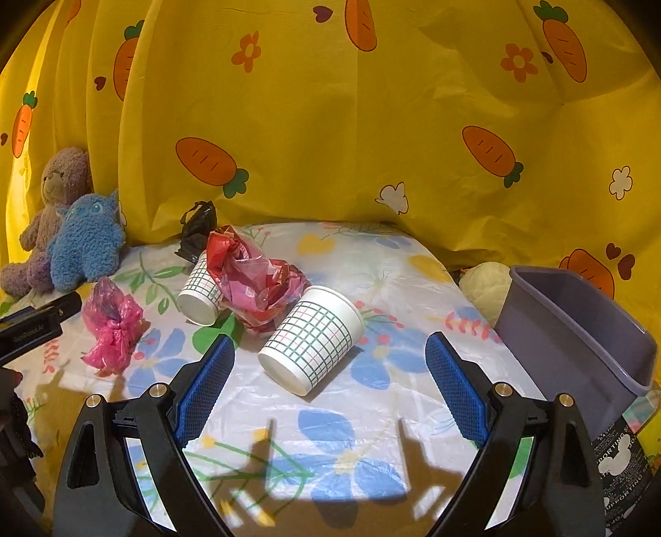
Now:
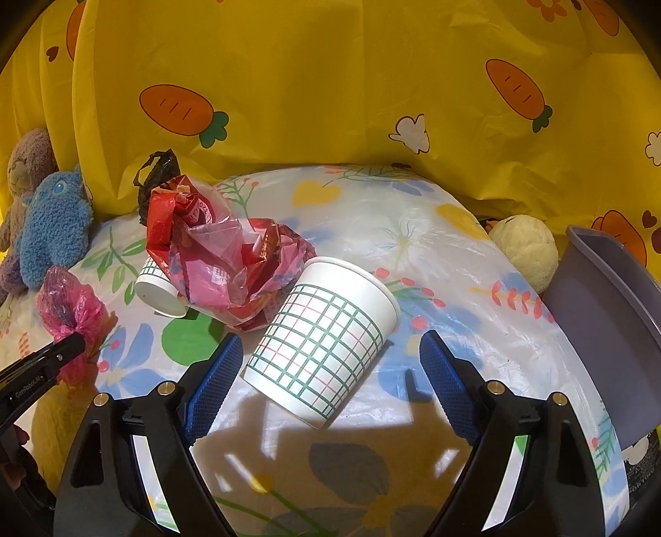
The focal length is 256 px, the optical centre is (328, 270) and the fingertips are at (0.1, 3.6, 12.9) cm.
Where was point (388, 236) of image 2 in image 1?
[367, 279]
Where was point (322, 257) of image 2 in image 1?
[317, 286]
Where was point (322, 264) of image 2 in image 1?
[317, 290]
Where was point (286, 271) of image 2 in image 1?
[292, 293]
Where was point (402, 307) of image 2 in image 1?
[371, 327]
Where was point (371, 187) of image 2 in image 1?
[359, 241]
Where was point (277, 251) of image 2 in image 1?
[287, 281]
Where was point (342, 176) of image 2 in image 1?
[337, 232]
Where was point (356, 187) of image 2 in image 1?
[346, 241]
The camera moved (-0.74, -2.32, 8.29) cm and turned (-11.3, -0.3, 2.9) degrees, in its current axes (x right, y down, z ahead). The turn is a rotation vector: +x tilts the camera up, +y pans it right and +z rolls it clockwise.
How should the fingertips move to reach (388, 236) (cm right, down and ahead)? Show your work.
In image 1: (367, 279)
Lens distortion: too large to triangulate
Estimated depth ≈ 24.8 cm
Right of the camera ≈ 6.0 cm
Down from the camera ≈ -3.4 cm
From the fingertips = (right, down, depth) − fingertips = (6.0, -3.4, 24.8) − (0.1, 3.6, 12.9) = (5.9, -7.0, 11.9) cm
Between the fingers? no
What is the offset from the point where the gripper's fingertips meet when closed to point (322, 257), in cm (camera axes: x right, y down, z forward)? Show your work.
In image 1: (317, 286)
Lens distortion: small
With the camera's turn undone = (317, 286) rotated by (11.3, 0.3, -2.9) degrees = (318, 236)
Shift in y = 236 − 257 = -21 px
Pixels from centre = 236 − 270 = -34 px
Depth = (focal length × move down − pixels from centre × move ahead) / shift = (256 × (-2.32) − (-34) × 8.29) / (-21) = (-593.92 − (-281.86)) / (-21) = -312.06 / (-21) = 14.9 cm
Right of the camera = (x − centre x) × depth / focal length = (322 − 328) × 14.9 / 256 = -0.3 cm
Down from the camera = (y − centre y) × depth / focal length = (257 − 270) × 14.9 / 256 = -0.8 cm
From the fingertips = (right, down, depth) − fingertips = (-0.3, -0.8, 14.9) − (0.1, 3.6, 12.9) = (-0.4, -4.4, 2.0) cm
Between the fingers? no
